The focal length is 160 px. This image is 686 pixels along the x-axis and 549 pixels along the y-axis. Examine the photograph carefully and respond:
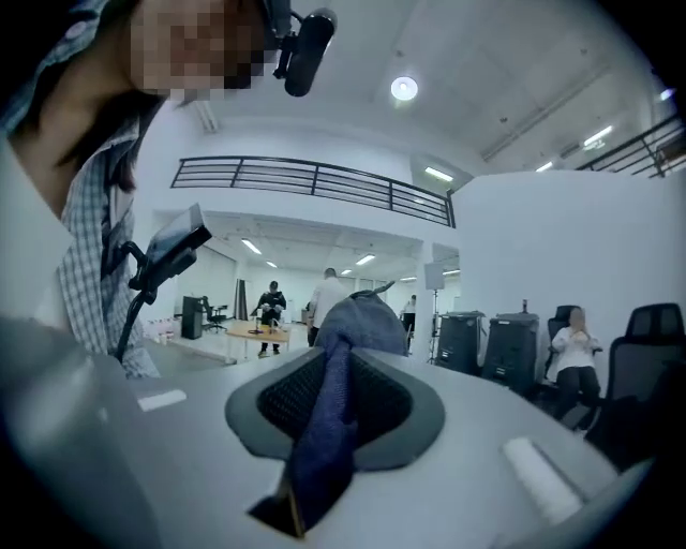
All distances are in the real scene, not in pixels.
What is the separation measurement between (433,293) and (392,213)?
1.413 m

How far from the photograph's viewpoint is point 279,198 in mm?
2158

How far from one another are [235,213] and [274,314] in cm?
180.6

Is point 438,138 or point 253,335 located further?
point 438,138

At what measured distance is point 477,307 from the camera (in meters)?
2.005

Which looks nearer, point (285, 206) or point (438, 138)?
point (285, 206)

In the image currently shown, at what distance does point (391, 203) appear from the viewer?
8.681 ft

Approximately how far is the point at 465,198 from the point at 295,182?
3000mm

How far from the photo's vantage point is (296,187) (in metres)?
2.386

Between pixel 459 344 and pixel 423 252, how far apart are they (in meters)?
1.461

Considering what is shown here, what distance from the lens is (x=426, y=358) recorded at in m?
2.144

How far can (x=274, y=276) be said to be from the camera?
5.616 metres

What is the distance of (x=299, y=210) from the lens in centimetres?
219.9

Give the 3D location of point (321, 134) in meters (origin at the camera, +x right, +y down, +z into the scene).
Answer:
(-0.427, -2.728, 2.651)

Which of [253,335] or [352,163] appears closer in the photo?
[253,335]

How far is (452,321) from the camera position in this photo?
6.056ft

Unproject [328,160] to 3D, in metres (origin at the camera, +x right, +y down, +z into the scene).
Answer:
(-0.252, -2.013, 2.595)
